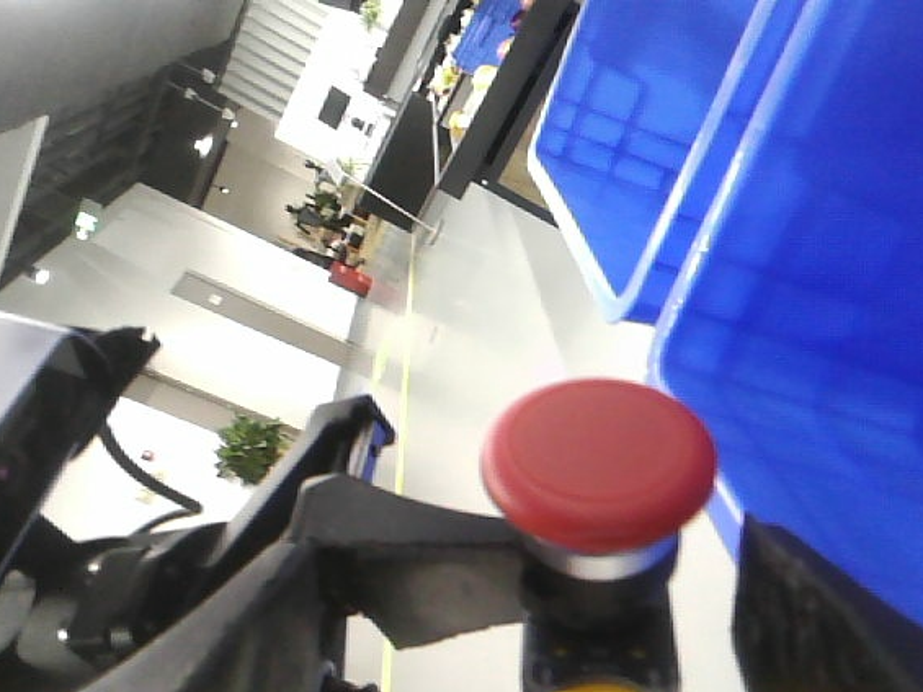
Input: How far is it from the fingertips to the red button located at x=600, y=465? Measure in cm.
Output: The red button located at x=600, y=465 is located 2.4cm from the end effector's fingertips.
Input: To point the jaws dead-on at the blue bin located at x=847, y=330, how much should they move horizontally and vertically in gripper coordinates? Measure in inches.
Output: To center the blue bin located at x=847, y=330 on the tool axis, the gripper moves 5.8in right and 1.6in down.
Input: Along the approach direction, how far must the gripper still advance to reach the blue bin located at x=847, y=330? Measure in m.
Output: Along the tool axis, the blue bin located at x=847, y=330 sits beyond the tool tip by 0.253m.
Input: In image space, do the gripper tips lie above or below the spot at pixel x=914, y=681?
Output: In the photo, the gripper tips are above the spot at pixel x=914, y=681.
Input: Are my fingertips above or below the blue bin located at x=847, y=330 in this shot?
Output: The fingertips appear below the blue bin located at x=847, y=330 in the shot.
